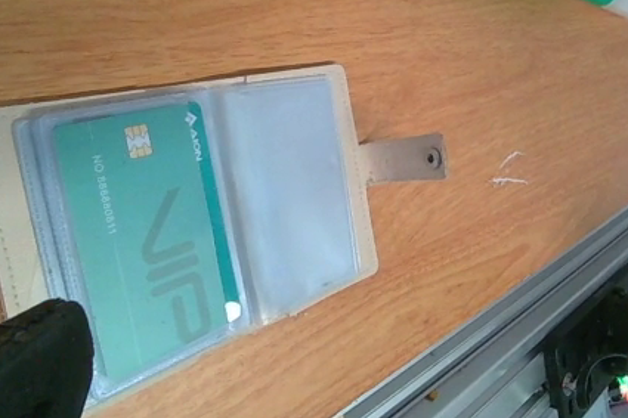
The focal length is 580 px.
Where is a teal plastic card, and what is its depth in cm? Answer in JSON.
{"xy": [135, 170], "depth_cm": 19.9}
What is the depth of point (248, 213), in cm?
23.3
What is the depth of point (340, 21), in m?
0.284
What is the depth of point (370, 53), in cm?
29.7
